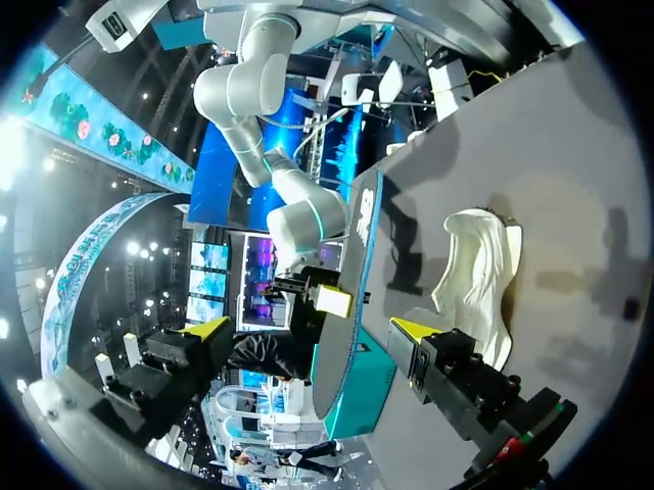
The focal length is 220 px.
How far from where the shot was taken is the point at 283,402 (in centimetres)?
405.7

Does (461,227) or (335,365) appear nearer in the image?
(335,365)

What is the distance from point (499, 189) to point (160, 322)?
673.3cm

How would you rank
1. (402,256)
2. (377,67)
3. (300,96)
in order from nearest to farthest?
(402,256) → (377,67) → (300,96)

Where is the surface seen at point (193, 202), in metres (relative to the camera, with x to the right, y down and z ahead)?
(-1.367, -0.453, 2.034)

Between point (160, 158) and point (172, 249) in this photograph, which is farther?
point (172, 249)

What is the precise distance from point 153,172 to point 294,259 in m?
5.020

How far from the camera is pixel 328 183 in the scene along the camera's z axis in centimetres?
238.3

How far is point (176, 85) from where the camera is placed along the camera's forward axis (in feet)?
11.035

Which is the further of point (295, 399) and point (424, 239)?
point (295, 399)

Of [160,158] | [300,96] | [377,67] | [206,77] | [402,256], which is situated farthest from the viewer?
[160,158]

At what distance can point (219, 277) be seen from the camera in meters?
5.771

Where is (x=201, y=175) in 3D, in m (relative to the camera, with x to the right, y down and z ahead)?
(-1.281, -0.754, 2.017)

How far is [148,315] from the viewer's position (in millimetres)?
3995

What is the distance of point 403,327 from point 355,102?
5.919 ft

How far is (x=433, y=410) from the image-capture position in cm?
29.9

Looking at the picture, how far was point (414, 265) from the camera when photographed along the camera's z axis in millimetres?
491

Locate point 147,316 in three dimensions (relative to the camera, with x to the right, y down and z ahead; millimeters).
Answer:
(-4347, 1835, 3952)

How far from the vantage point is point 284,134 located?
237.1 cm

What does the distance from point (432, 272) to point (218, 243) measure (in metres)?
6.232

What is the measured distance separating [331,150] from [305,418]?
496.6 centimetres

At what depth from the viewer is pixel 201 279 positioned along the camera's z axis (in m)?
5.644

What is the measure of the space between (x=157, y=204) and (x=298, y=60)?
462.4cm
